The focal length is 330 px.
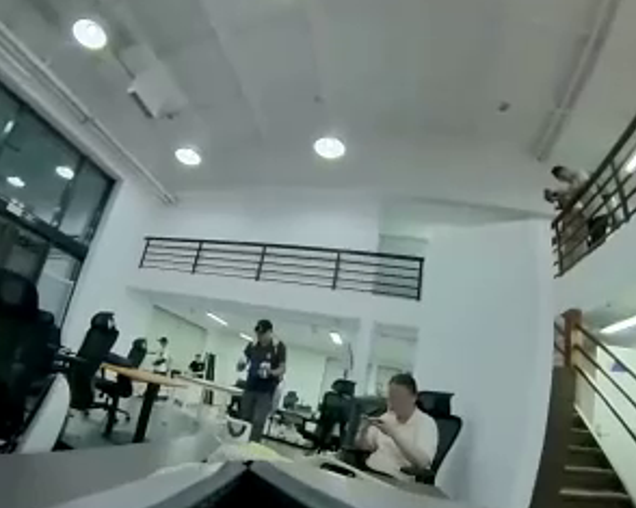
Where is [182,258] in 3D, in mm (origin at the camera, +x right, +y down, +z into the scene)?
(-2911, 42, 6681)

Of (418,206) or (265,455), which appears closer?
(265,455)

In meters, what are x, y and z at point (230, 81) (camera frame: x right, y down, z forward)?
(-1.427, -3.123, 5.431)

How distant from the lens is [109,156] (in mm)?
5729

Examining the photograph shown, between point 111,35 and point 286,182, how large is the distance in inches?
183.73

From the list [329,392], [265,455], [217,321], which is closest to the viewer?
[265,455]

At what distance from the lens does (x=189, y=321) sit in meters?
7.534

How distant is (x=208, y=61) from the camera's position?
5052 millimetres

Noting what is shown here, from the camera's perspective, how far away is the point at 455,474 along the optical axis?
1.791m

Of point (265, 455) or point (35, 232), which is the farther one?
point (35, 232)

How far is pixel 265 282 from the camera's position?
6.245 m

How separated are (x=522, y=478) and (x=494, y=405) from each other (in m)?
0.510

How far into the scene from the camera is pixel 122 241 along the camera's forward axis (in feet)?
20.396

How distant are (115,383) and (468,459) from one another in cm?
351.5

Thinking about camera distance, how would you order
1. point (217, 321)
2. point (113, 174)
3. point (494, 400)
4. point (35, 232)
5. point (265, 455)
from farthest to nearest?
point (217, 321)
point (113, 174)
point (35, 232)
point (494, 400)
point (265, 455)

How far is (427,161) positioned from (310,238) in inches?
112.35

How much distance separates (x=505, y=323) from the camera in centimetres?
184.4

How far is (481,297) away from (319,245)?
4.446 metres

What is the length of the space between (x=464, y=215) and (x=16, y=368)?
7.143 m

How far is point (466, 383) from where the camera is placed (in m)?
2.117

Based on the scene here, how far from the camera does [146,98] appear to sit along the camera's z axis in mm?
4597

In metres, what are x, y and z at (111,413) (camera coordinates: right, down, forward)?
(-2.154, 1.688, 2.725)
